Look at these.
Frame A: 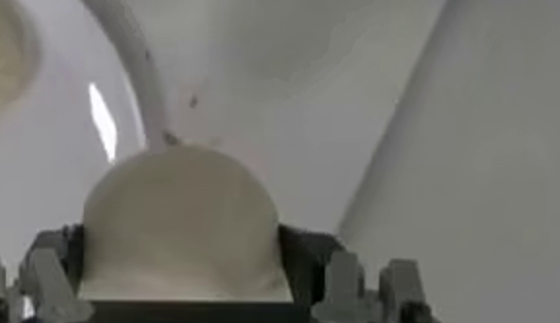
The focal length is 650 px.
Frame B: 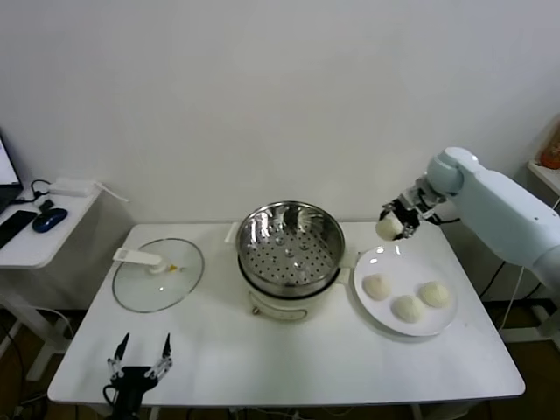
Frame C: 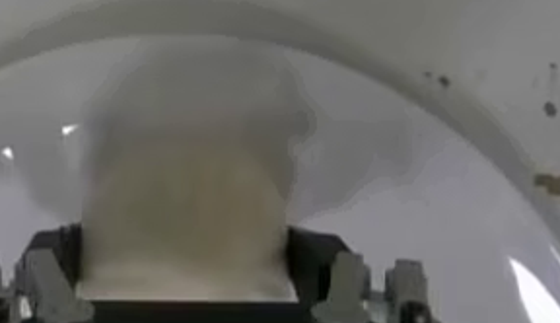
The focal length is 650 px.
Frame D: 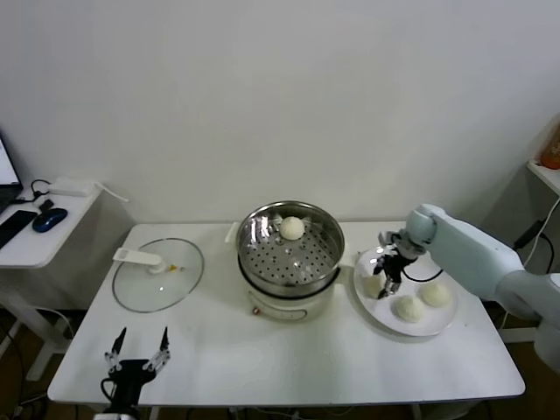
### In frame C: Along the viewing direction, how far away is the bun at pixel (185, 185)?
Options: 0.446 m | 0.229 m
0.229 m

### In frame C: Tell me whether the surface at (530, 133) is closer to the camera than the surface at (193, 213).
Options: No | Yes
No

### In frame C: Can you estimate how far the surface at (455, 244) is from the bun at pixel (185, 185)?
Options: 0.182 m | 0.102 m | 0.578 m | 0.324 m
0.102 m

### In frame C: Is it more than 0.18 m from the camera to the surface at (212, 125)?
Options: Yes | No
Yes

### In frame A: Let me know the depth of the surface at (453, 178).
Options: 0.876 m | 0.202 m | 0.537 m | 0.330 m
0.537 m

